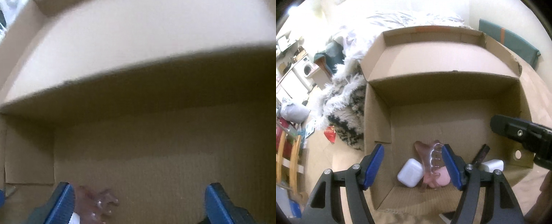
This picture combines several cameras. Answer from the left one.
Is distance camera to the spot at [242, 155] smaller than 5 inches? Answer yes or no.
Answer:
No.
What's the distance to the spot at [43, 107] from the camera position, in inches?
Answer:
8.0 inches.
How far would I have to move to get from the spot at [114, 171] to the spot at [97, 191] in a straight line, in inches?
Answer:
1.3 inches.
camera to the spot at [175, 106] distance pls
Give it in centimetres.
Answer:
21.5 centimetres.
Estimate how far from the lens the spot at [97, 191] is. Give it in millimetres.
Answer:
240 millimetres.
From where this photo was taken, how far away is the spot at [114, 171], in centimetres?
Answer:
23.9 centimetres.
